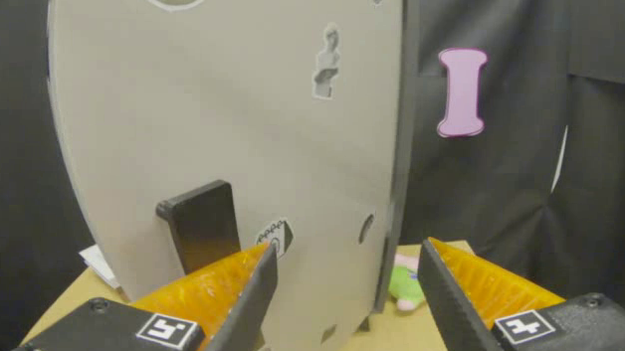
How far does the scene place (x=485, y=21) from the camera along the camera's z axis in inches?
31.34

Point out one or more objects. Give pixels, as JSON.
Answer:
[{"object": "grey shoe cabinet door", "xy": [228, 87]}]

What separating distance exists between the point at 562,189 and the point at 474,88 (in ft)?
1.92

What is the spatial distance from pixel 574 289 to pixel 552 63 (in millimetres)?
973

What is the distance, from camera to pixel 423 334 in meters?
0.64

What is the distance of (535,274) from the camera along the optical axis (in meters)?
1.10

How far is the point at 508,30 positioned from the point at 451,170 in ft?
1.89

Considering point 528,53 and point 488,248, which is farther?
point 488,248

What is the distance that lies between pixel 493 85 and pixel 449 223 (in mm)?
595

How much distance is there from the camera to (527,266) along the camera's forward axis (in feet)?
3.79

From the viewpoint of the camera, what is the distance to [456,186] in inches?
41.97

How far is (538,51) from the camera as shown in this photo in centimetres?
81.7

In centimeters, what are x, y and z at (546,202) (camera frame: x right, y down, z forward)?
(92.4, 16.2, 106.1)

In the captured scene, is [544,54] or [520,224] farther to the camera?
[520,224]

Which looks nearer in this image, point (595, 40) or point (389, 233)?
point (389, 233)

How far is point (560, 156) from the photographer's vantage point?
3.190 ft

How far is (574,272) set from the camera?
87.4 centimetres

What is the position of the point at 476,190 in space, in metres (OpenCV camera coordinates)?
(0.583, 0.078, 1.071)
